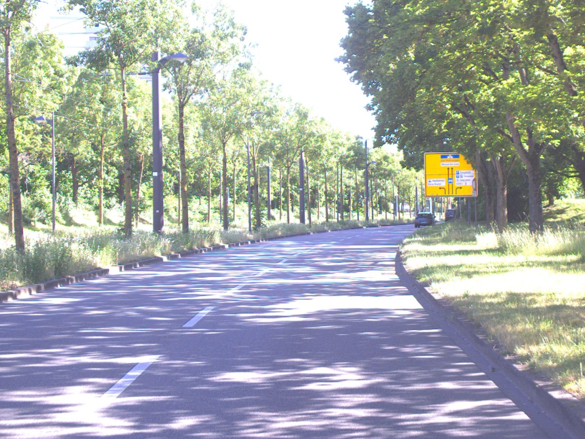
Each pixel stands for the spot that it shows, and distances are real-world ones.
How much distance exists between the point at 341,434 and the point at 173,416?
1362mm

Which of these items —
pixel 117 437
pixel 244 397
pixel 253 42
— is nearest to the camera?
pixel 117 437

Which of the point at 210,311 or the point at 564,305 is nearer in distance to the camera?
the point at 564,305

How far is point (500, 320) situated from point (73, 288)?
34.3 feet

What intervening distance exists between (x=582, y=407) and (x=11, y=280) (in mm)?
13751

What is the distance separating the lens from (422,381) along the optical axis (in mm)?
10861

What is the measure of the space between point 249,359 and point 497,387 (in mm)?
2844

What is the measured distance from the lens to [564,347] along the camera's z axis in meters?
11.5

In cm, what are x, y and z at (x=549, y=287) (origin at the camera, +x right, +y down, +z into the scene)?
(403, 106, 1977)

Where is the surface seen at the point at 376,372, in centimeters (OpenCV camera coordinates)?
(76, 138, 1146)

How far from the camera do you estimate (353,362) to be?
12.1 metres

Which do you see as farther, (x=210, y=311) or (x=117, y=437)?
(x=210, y=311)

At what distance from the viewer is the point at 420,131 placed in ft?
192

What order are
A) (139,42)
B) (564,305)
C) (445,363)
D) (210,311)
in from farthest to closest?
(139,42) → (210,311) → (564,305) → (445,363)

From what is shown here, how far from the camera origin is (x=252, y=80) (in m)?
55.2

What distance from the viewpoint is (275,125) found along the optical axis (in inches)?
2532

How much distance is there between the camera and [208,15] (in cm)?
4375

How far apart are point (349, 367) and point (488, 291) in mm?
7561

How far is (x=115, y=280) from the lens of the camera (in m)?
25.3

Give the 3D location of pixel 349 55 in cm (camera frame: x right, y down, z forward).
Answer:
(163, -468, 3619)

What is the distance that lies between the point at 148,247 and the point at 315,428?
24166mm

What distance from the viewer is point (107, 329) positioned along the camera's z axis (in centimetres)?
1519
